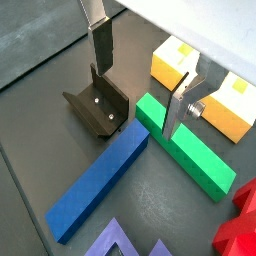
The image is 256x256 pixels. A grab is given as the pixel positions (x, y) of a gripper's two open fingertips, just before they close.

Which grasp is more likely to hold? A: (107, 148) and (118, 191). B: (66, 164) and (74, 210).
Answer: A

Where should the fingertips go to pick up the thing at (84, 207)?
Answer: [[84, 168], [113, 203]]

